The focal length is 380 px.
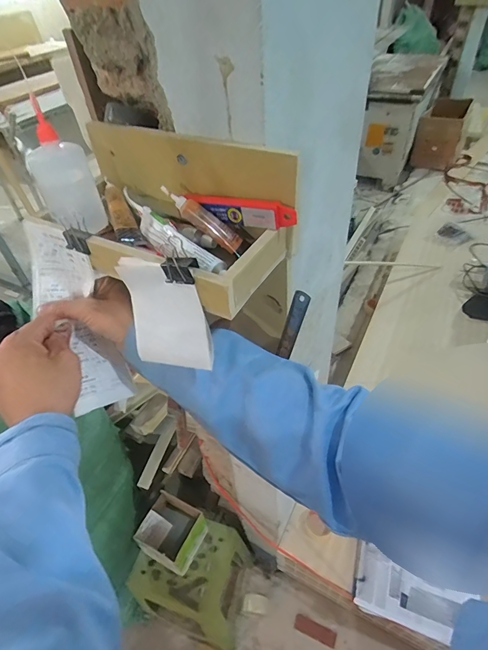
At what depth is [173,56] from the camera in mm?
331

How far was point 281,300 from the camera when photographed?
0.446m

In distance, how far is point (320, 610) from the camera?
4.079ft

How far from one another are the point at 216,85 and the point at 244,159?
64mm

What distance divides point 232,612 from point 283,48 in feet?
4.900

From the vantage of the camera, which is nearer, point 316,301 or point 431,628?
point 316,301

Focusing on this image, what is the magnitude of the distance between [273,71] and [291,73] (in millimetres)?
35

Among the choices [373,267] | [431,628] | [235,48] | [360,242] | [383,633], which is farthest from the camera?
[360,242]

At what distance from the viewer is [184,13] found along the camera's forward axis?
0.302m

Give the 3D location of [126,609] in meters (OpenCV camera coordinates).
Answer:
(-0.373, 0.903, 1.210)

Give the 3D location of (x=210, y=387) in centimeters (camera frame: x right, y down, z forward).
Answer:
(-3.5, 6.5, 39.7)

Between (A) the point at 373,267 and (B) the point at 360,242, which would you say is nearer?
(A) the point at 373,267

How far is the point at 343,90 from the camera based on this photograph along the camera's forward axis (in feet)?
1.720

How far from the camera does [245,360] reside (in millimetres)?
421

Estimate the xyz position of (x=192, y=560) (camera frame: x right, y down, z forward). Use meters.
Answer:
(-0.146, 0.670, 1.083)

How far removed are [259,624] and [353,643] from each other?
0.296 m

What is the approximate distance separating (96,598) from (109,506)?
3.332 ft

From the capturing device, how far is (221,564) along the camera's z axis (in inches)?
43.32

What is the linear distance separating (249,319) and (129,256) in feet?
0.643

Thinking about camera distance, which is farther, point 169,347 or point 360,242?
point 360,242

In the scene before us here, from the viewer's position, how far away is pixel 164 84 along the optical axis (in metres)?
0.354

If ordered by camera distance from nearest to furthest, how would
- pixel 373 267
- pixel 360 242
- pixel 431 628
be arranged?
pixel 431 628, pixel 373 267, pixel 360 242

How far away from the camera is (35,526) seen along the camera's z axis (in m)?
0.262
